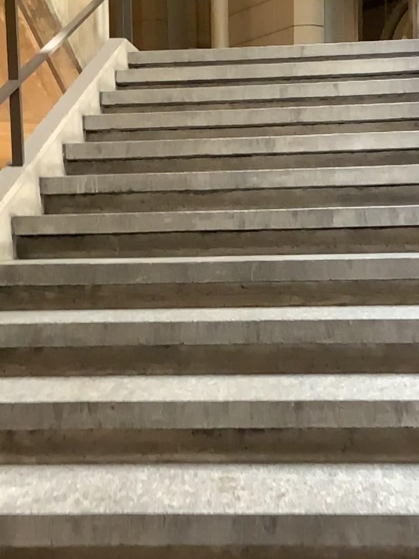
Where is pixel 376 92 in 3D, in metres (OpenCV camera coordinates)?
(0.77, -0.86, 4.09)

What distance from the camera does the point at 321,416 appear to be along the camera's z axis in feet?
6.84

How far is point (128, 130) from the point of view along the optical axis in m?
3.91

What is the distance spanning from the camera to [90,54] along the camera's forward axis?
4591mm

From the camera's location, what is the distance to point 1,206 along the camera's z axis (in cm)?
308

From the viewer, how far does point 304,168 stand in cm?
347

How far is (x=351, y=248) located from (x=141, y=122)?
58.4 inches

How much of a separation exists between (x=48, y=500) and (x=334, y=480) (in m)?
0.60

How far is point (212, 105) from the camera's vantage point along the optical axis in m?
4.10

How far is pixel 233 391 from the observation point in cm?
220

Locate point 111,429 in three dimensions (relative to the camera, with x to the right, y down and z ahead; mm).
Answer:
(-233, 357, 2164)

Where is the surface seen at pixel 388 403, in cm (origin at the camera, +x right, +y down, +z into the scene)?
(42, 29, 208)

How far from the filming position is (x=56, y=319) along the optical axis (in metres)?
2.62

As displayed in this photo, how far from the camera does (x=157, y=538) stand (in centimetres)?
179
